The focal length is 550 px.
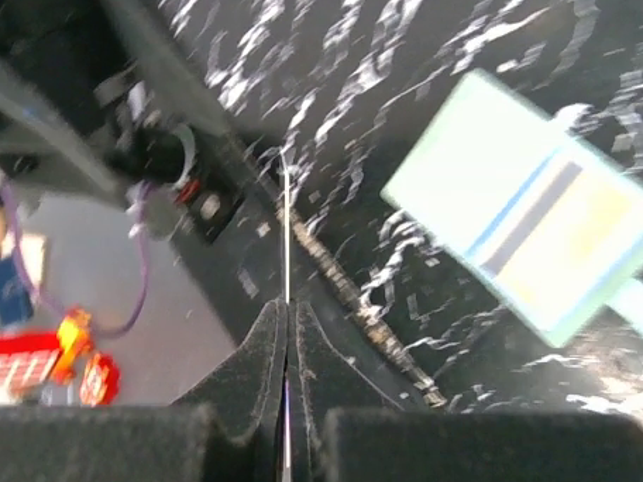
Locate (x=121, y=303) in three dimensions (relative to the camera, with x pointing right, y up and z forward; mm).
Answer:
(-240, -75, 653)

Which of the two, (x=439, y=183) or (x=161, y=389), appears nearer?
(x=439, y=183)

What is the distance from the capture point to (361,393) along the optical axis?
0.086 metres

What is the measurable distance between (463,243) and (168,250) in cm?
34.4

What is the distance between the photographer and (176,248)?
0.591 meters

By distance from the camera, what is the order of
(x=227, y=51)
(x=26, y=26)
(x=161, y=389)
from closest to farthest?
1. (x=26, y=26)
2. (x=227, y=51)
3. (x=161, y=389)

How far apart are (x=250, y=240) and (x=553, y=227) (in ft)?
0.907

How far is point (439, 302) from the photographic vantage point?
396 millimetres

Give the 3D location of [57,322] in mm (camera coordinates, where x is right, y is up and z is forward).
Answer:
(-369, -113, 751)

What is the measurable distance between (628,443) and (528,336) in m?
0.344

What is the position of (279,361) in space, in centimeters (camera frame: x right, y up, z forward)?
(-0.8, -2.2, 10.0)

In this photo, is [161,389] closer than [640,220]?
No

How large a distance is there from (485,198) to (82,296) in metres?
0.555

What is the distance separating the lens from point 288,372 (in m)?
0.095

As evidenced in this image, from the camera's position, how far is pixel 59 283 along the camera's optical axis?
75.5 cm

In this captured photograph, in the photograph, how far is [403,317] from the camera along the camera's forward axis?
1.354ft

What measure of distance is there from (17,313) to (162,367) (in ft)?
1.057

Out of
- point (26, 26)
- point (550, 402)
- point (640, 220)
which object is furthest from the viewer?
point (550, 402)

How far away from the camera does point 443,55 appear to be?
405mm

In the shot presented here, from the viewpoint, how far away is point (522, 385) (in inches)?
14.04

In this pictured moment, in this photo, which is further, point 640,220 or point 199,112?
point 640,220

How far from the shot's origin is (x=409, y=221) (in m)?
0.415

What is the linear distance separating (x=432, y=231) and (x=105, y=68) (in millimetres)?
241
